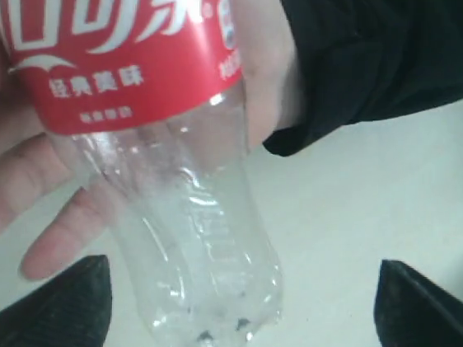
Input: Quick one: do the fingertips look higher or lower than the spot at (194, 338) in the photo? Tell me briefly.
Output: The fingertips are higher in the photo.
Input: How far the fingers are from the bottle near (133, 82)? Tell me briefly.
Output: About 6.6 centimetres from the bottle near (133, 82).
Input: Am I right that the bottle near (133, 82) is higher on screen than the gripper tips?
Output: Yes.
